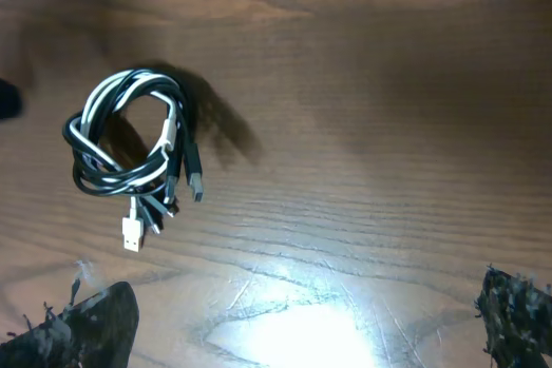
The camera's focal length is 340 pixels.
Does the TCP fall short of the black plug at (194, 182) after 2 inches along its heading? (Y/N)

Y

What's the remaining forward stroke to the white plug at (134, 234)?

The forward offset of the white plug at (134, 234) from the gripper's fingertips along the gripper's axis is 5.6 inches.

am I lined up on the black plug at (194, 182) to within 2 inches
(Y/N)

N

